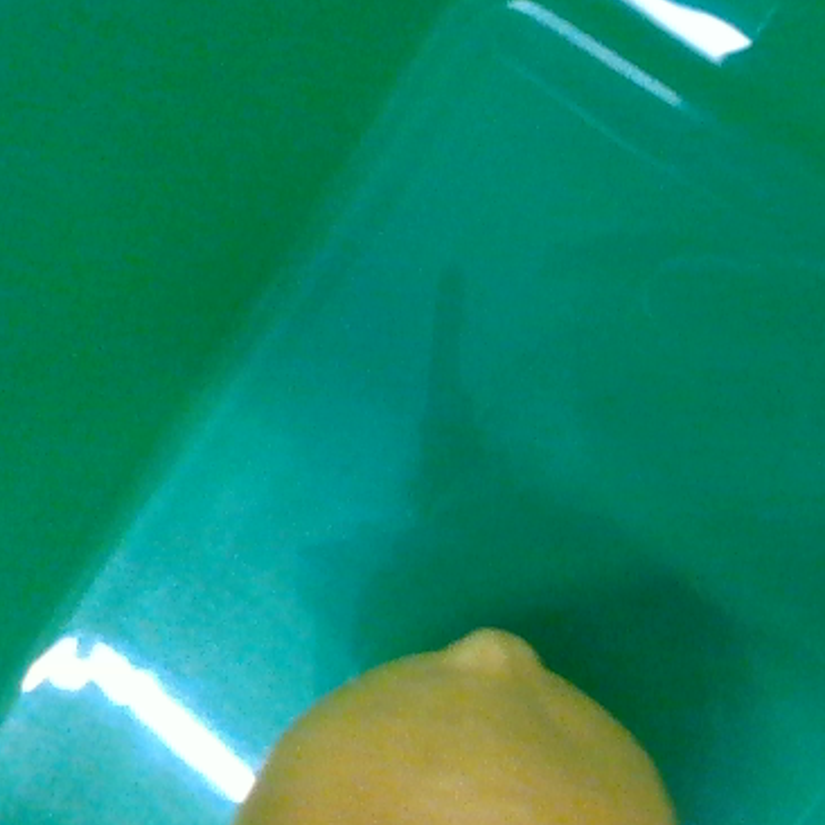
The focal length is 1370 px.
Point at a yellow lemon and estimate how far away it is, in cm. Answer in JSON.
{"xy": [456, 783], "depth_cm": 14.1}
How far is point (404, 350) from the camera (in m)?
0.185
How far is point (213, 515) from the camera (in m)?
0.188
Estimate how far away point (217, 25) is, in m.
0.140
